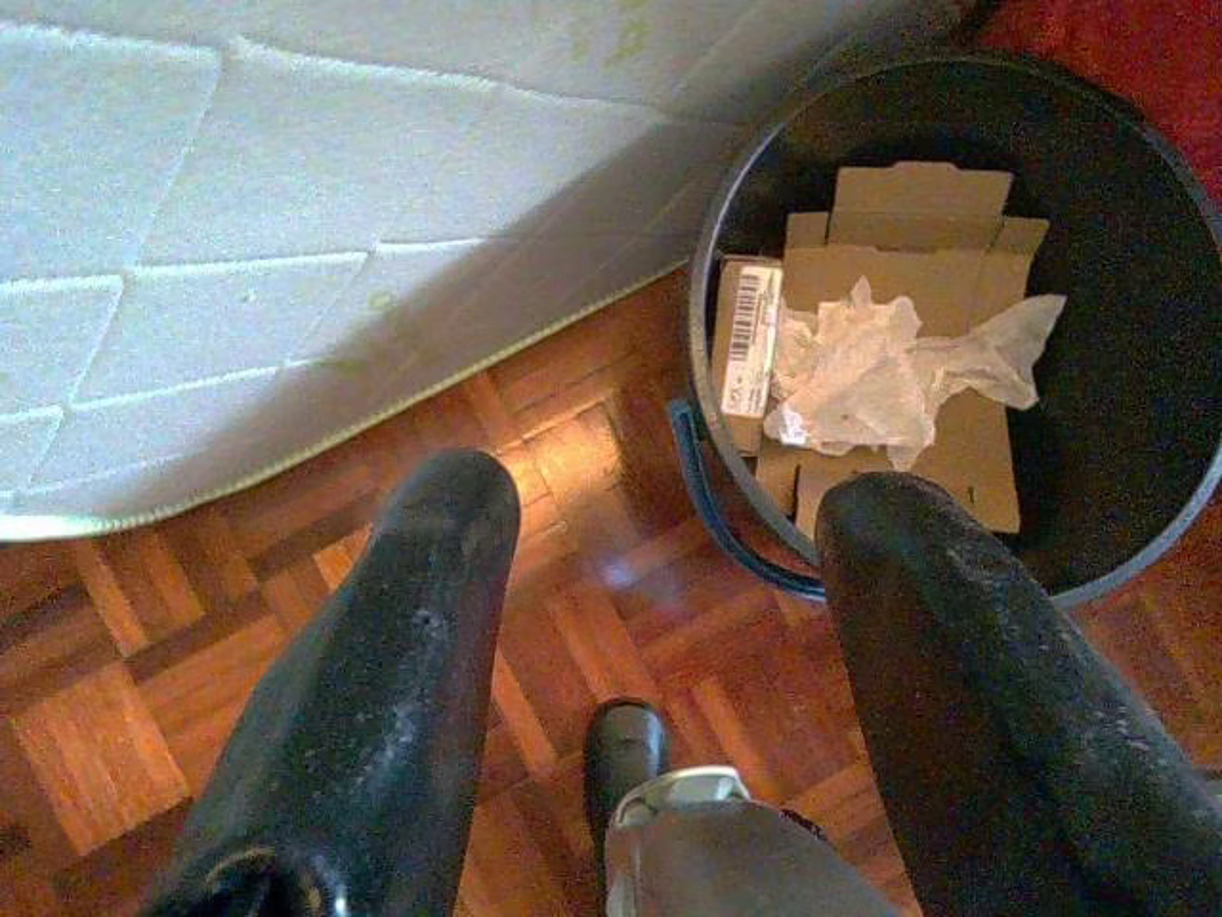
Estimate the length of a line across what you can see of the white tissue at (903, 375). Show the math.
True size ≈ 17.0 cm
Edge pixels: (776, 363), (1034, 388)
Apparent size = √((1034 - 776)² + (388 - 363)²) = 259 px
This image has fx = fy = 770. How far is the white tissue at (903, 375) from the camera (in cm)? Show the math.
Distance = focal length × true size / apparent size = 770 × 17.0 / 259 = 50.5 cm
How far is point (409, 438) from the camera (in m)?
0.651
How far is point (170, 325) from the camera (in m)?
0.326
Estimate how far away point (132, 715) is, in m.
0.624
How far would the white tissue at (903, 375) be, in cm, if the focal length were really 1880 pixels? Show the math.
Distance = focal length × true size / apparent size = 1880 × 17.0 / 259 = 123.4 cm
